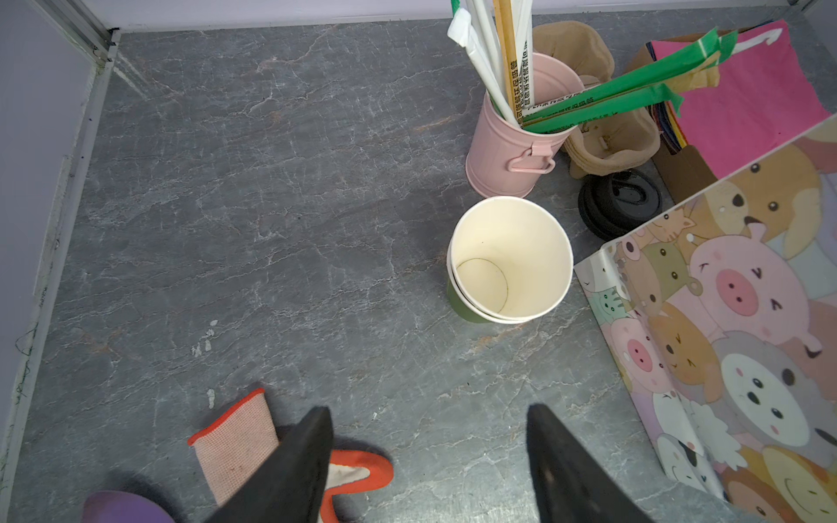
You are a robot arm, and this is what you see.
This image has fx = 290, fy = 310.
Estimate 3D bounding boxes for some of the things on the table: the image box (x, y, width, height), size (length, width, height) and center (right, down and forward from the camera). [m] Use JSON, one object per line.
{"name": "white paper cup", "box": [449, 196, 124, 127], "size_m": [0.094, 0.063, 0.122], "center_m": [0.076, 0.007, 0.276]}

